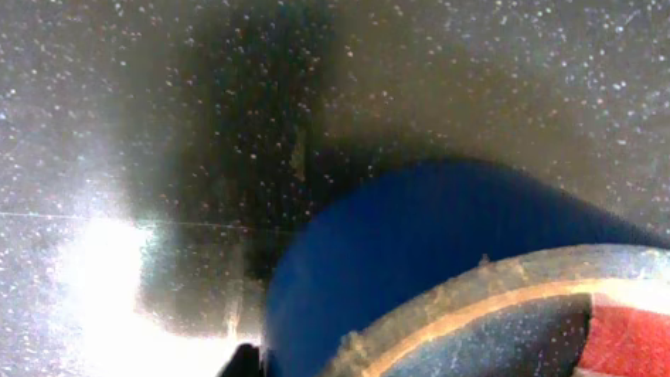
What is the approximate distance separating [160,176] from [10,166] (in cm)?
3.4

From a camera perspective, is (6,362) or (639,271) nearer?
(639,271)

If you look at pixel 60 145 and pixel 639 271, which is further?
pixel 60 145

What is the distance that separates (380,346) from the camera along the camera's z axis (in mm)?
62

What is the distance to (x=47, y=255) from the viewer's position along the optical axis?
103mm

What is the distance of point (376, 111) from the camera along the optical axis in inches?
4.13

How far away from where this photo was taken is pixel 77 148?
98 millimetres

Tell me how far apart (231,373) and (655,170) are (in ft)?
0.352

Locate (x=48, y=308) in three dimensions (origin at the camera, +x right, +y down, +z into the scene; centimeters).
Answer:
(-7.0, 2.9, 10.6)

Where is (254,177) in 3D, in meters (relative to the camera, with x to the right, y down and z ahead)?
(-0.019, -0.002, 0.105)

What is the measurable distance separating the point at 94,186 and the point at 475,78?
0.088m

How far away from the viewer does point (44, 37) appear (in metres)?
0.092

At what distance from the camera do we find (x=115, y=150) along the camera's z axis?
0.099 m

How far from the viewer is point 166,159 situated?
10.1 centimetres

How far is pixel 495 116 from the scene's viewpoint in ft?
0.357

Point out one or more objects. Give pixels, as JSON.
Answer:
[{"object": "roll", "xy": [431, 247]}]

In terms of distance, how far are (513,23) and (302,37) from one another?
1.77 inches

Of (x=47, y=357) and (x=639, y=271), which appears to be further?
(x=47, y=357)
